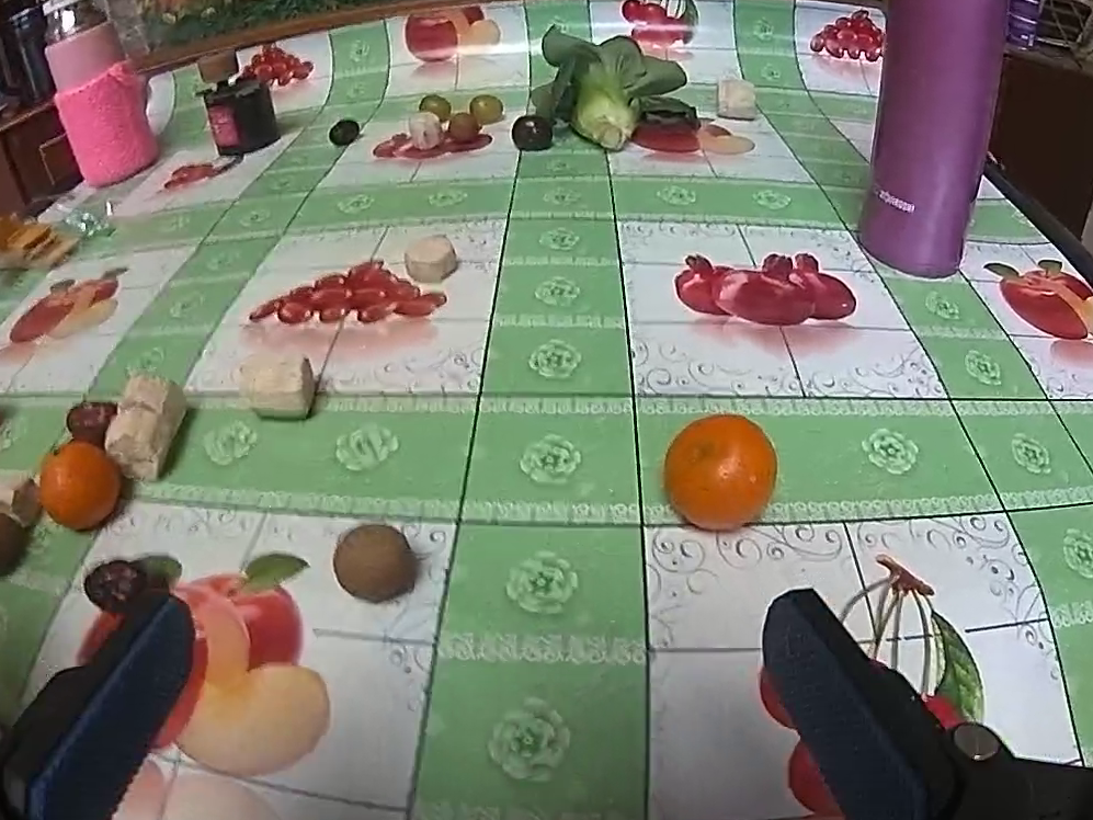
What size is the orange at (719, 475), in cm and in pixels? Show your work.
Real size ≈ 3.5 cm
Opposite edges: (719, 414), (719, 532)
Size in pixels = 532 − 414 = 118 px
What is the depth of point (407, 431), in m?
0.247
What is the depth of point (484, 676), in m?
0.171
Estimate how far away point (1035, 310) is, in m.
0.260
